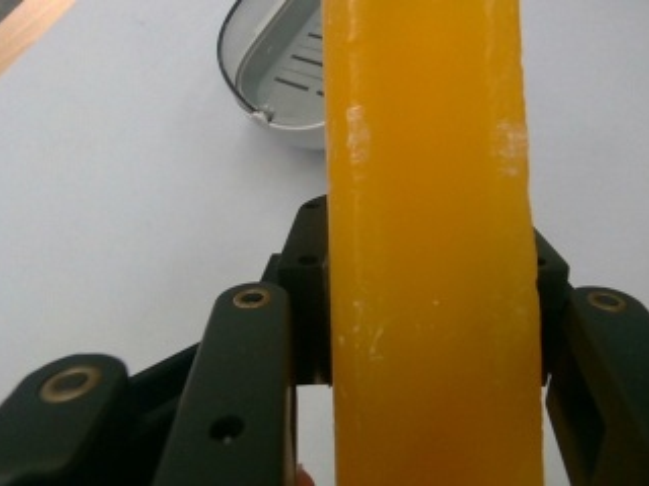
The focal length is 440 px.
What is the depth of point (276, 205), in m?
0.250
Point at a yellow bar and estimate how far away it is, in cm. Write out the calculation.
Location: (433, 256)
Opposite edges: (331, 245), (532, 239)
Size in pixels = √((532 − 331)² + (245 − 239)²) = 201 px
Actual size ≈ 3.4 cm
Depth = focal length × actual size ÷ size in pixels = 440 × 3.4 ÷ 201 = 7.4 cm
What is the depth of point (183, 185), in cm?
25.8
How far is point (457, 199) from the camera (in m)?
0.073
